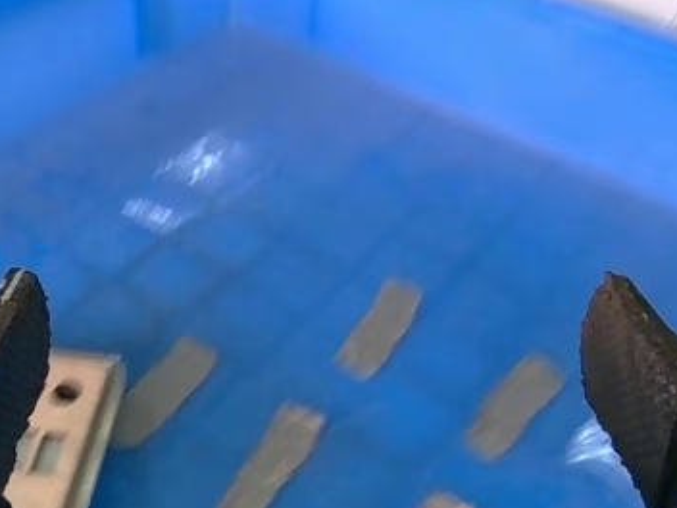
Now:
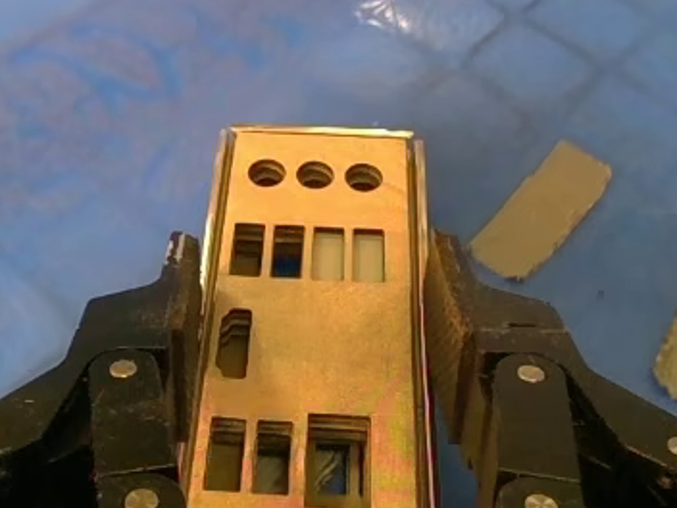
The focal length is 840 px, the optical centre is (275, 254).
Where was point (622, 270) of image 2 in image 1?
[213, 433]
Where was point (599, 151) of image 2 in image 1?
[211, 342]
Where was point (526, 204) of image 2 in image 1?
[150, 388]
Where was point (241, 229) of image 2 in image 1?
out of view
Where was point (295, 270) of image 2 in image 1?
out of view
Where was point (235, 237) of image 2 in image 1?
out of view
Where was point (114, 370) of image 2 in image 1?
on the gripper
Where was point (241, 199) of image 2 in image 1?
out of view
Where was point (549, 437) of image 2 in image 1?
on the gripper
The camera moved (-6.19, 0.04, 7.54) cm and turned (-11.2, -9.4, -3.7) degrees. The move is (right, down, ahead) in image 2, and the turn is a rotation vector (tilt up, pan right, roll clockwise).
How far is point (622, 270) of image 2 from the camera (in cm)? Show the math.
Match in image 1: (213, 433)
Lens distortion: small
Corrected for the turn = (213, 433) rotated by (11.2, 9.4, 3.7) degrees = (345, 266)
Parallax in x = 345 - 622 = -277 px
Pixels from centre = 345 - 275 = 70 px
Depth = (focal length * move right - pixels from centre * move ahead) / parallax = (840 * (-6.19) - 70 * 7.54) / (-277) = (-5199.6 - 527.8) / (-277) = -5727.4 / (-277) = 20.7 cm
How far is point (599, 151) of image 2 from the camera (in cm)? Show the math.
Match in image 1: (211, 342)
Lens distortion: small
Corrected for the turn = (211, 342) rotated by (11.2, 9.4, 3.7) degrees = (349, 177)
Parallax in x = 349 - 599 = -250 px
Pixels from centre = 349 - 275 = 74 px
Depth = (focal length * move right - pixels from centre * move ahead) / parallax = (840 * (-6.19) - 74 * 7.54) / (-250) = (-5199.6 - 557.96) / (-250) = -5757.56 / (-250) = 23.0 cm
